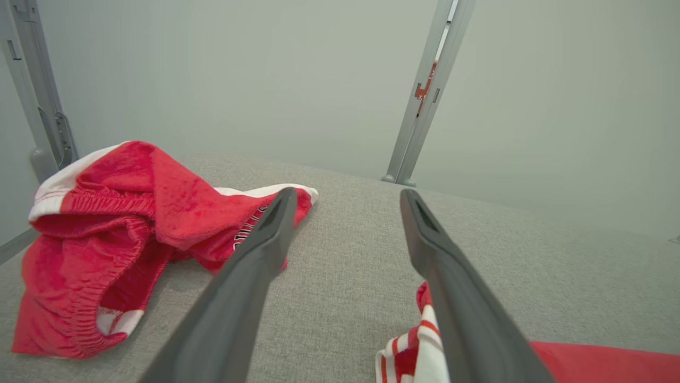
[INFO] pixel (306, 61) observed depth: 64.1 centimeters
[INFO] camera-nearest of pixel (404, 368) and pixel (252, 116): pixel (404, 368)
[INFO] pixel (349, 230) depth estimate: 30.3 centimeters
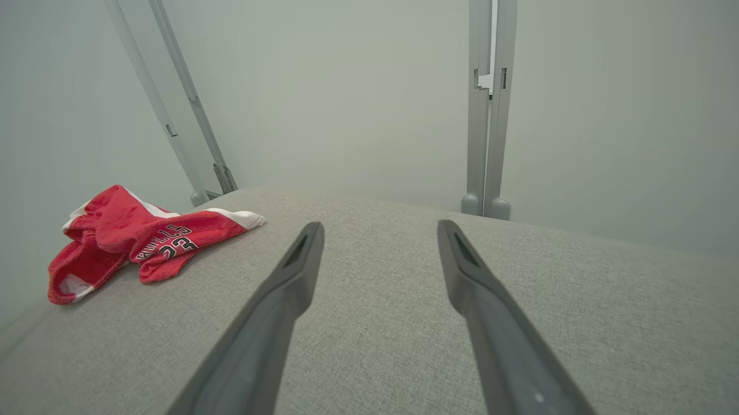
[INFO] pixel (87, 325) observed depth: 28.5 centimeters
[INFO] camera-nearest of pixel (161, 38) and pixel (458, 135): pixel (458, 135)
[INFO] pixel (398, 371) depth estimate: 19.2 centimeters
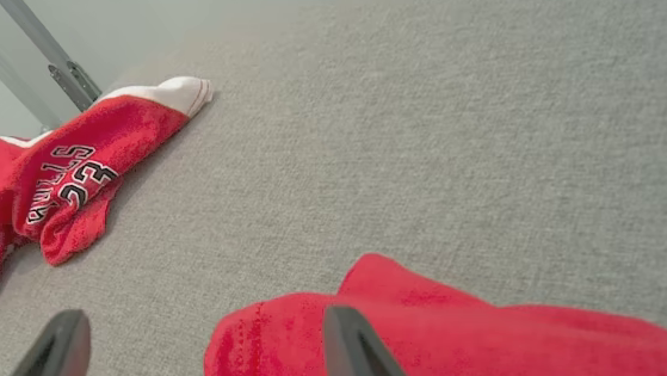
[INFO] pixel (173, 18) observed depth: 96.8 centimeters
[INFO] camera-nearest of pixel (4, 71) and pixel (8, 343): pixel (8, 343)
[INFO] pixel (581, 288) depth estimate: 19.2 centimeters
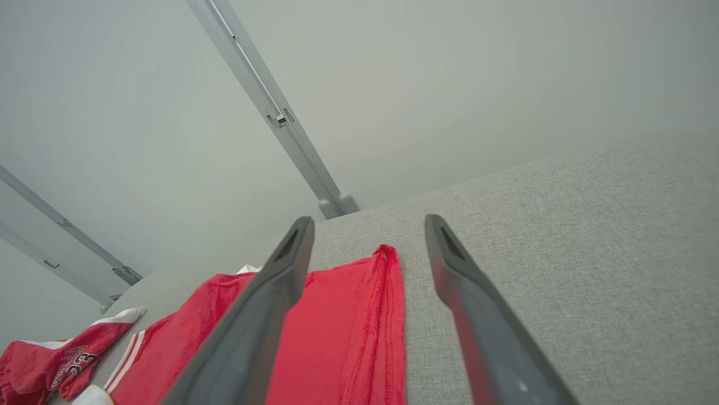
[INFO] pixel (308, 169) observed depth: 74.5 centimeters
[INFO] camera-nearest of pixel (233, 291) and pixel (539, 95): pixel (233, 291)
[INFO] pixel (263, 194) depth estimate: 82.0 centimeters
